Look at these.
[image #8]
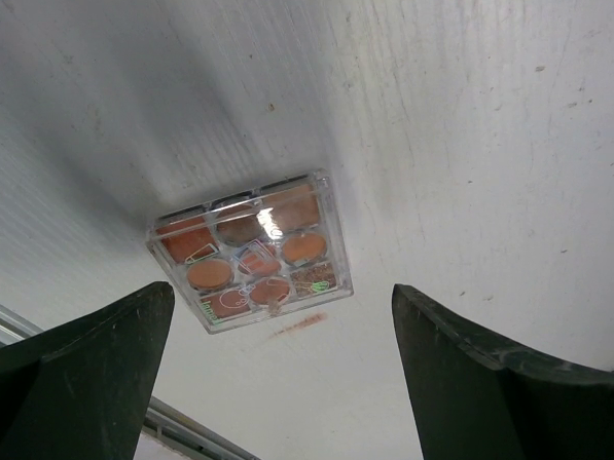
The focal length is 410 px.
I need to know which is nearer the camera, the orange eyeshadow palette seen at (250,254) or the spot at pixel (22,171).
spot at pixel (22,171)

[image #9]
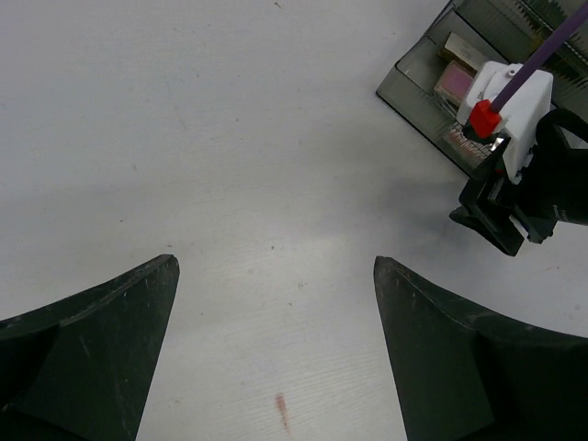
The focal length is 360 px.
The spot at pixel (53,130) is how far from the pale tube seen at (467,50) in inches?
17.8

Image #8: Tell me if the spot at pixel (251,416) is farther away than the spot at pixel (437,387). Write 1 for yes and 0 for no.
1

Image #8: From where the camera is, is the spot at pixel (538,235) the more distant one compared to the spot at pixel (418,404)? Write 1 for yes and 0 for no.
1

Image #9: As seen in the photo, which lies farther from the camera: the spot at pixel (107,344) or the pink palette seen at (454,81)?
pink palette seen at (454,81)

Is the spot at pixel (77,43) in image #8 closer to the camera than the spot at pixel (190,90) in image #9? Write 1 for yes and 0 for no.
1

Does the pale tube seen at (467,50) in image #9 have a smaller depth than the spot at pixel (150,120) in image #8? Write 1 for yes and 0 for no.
0

